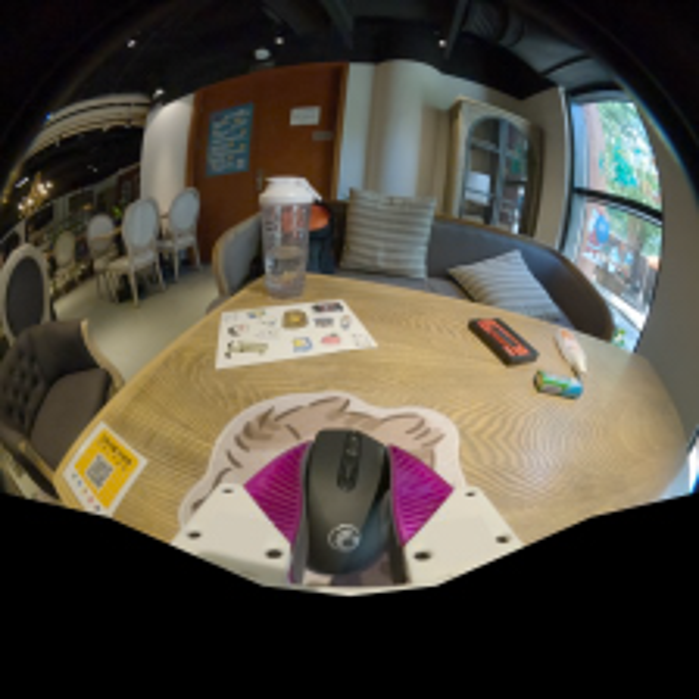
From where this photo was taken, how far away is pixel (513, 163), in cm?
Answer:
About 171.0 centimeters.
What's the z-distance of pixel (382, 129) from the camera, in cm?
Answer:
Pixel (382, 129) sits about 193.2 centimeters away.
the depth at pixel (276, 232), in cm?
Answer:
About 42.1 centimeters from the camera.
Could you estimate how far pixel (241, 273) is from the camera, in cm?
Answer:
The camera is 114.1 centimeters from pixel (241, 273).
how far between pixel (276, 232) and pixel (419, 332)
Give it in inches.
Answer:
roughly 11.5 inches
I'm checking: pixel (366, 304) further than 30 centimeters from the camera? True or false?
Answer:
True.
